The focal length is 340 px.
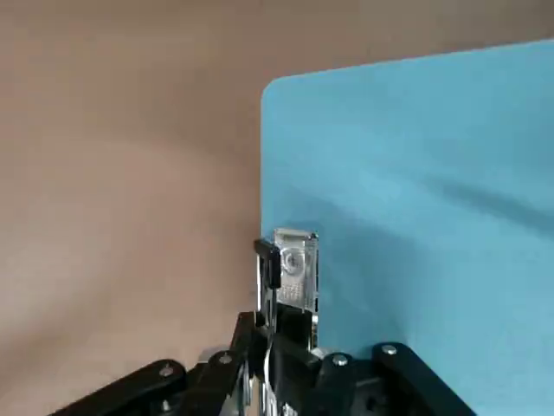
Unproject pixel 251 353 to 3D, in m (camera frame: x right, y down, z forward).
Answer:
(-0.009, 0.051, 0.118)

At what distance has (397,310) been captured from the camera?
12.6 centimetres

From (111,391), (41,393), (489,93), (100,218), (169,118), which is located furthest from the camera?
(41,393)

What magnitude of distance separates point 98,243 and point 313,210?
8.46 inches

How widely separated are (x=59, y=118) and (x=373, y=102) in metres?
0.25

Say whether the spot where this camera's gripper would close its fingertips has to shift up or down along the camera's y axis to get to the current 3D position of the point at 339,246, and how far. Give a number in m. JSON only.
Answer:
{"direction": "up", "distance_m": 0.040}

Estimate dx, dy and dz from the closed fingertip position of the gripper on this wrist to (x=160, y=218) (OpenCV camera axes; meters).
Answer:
(-0.083, -0.047, 0.106)

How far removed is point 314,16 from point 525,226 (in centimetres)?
18.5

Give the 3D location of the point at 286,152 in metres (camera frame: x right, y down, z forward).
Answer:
(0.004, -0.024, 0.138)

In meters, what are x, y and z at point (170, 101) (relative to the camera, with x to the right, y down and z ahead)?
(-0.080, -0.080, 0.247)

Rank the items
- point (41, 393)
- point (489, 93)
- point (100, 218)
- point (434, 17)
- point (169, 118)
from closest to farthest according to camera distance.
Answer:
1. point (489, 93)
2. point (434, 17)
3. point (169, 118)
4. point (100, 218)
5. point (41, 393)

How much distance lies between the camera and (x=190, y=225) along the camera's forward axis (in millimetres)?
259

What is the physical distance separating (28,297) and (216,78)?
251mm

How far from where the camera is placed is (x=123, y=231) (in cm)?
26.8

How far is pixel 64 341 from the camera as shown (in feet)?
0.96

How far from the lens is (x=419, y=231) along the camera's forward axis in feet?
0.41

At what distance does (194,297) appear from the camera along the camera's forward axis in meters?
0.27

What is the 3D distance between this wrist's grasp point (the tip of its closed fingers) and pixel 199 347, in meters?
0.14

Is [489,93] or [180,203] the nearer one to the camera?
[489,93]

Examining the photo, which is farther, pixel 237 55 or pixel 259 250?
pixel 237 55

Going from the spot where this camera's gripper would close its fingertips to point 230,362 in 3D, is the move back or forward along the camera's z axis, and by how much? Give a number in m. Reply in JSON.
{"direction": "back", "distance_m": 0.050}

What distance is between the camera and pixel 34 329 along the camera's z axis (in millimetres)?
296

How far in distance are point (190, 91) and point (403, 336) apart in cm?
21.0

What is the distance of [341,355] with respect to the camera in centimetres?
10.8

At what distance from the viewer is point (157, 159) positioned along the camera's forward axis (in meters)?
0.26

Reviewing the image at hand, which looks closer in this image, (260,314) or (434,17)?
(260,314)

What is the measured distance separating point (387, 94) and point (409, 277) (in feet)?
0.23
